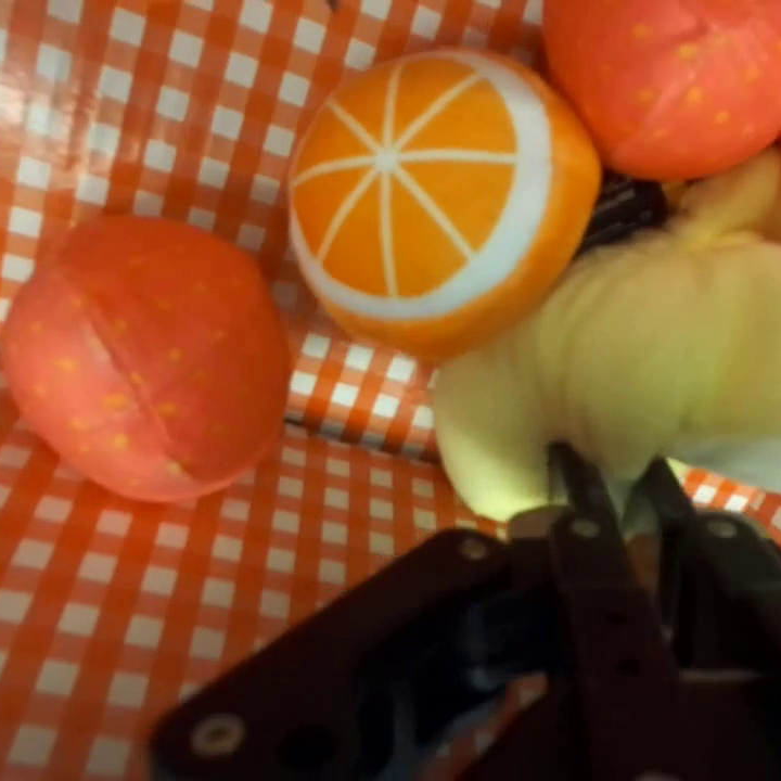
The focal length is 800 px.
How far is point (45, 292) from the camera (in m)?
0.130
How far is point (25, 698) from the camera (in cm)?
12.2
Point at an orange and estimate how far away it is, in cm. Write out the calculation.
Pixel: (442, 207)
Endpoints: (317, 299), (555, 95)
Size in the image = √((555 - 317)² + (299 - 95)²) = 313 px
Physical size ≈ 5.6 cm
Depth = focal length × physical size / size in the image = 800 × 5.6 / 313 = 14.3 cm
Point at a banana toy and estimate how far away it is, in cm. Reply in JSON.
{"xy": [768, 348], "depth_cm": 14.5}
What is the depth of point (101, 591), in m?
0.140
